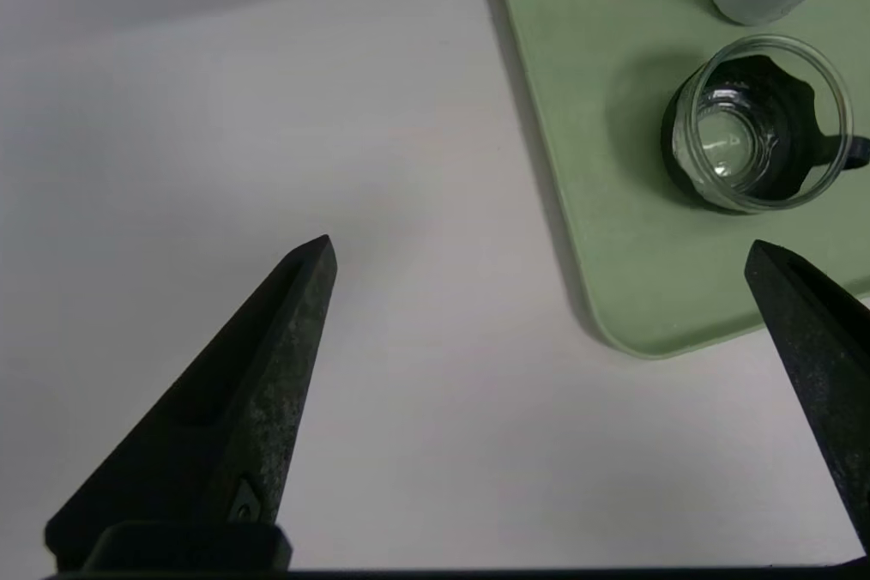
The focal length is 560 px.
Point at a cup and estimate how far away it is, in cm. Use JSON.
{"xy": [758, 141], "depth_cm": 28.1}
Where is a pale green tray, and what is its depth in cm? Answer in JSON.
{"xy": [618, 23], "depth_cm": 28.2}
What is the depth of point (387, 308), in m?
0.275
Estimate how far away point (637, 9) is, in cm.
28.3
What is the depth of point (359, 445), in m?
0.274
